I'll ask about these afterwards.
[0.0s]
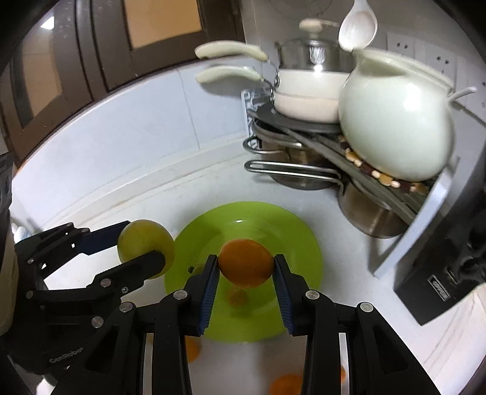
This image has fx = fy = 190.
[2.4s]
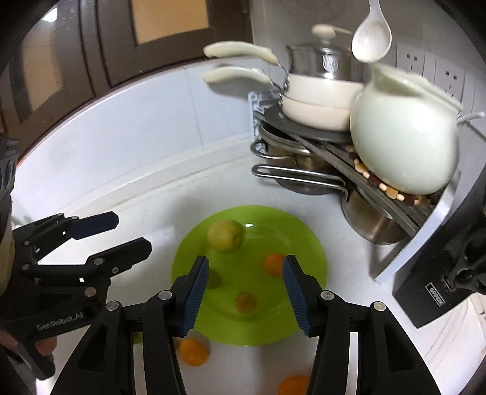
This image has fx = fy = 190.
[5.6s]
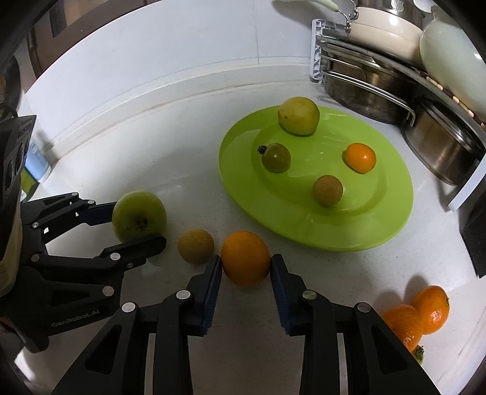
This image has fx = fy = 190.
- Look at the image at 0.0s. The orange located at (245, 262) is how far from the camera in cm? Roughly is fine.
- 11 centimeters
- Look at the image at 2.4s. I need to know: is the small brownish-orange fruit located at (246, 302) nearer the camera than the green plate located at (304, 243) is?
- yep
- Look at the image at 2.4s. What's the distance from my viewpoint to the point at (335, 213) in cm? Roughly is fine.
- 32 centimeters
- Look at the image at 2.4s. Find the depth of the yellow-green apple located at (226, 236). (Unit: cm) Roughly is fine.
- 26 centimeters
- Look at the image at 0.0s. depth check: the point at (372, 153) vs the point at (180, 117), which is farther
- the point at (180, 117)
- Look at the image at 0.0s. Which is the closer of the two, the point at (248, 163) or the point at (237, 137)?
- the point at (248, 163)
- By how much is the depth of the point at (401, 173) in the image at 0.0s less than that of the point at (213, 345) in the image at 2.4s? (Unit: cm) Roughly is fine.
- 5 centimeters
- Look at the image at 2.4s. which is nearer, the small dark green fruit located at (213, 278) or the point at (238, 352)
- the point at (238, 352)
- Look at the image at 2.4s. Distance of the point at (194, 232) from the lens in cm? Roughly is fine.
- 29 centimeters
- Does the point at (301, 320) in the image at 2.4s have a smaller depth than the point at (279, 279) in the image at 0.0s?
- yep
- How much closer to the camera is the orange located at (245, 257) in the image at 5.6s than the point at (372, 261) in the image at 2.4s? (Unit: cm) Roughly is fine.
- 13 centimeters
